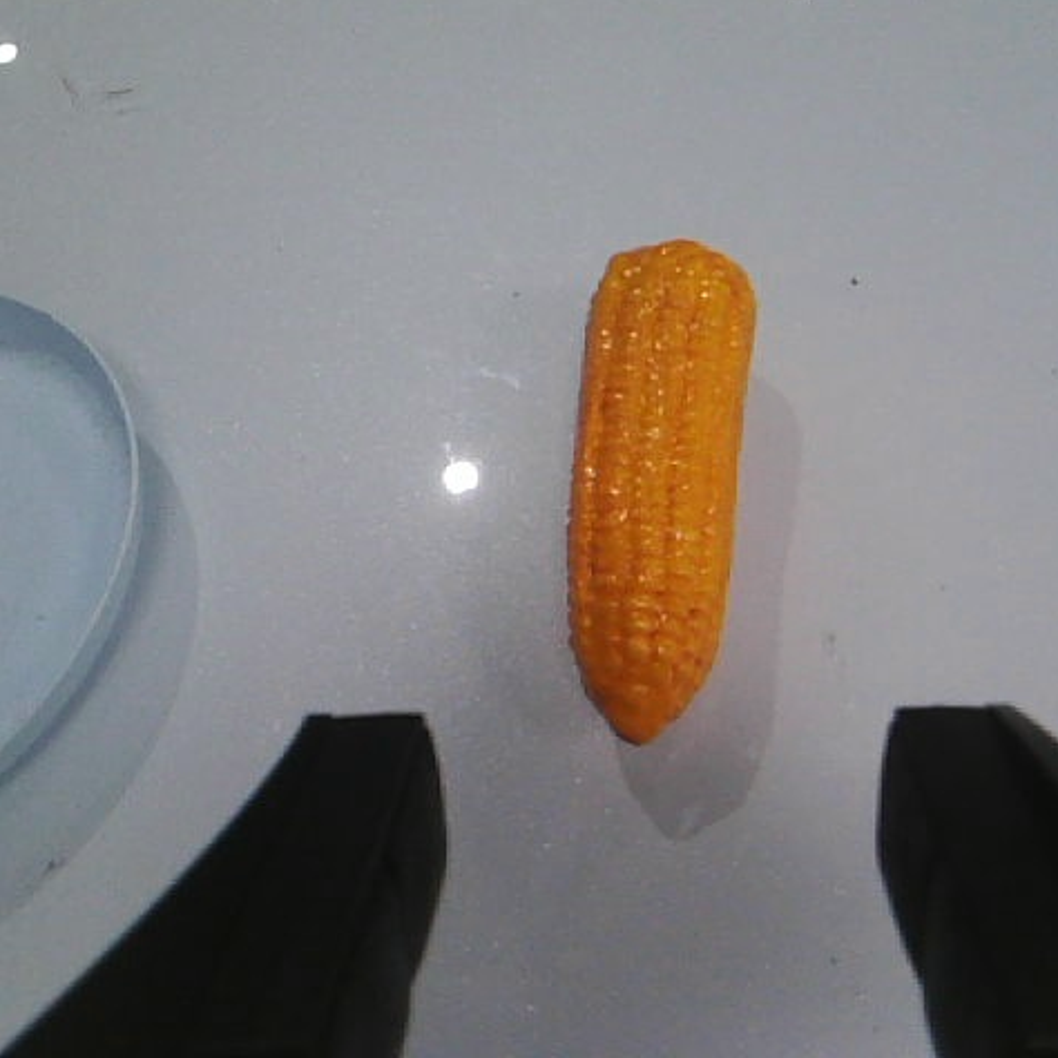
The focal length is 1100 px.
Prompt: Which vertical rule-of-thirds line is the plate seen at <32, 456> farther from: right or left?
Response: Right

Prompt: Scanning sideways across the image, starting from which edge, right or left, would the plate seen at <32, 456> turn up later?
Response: Right

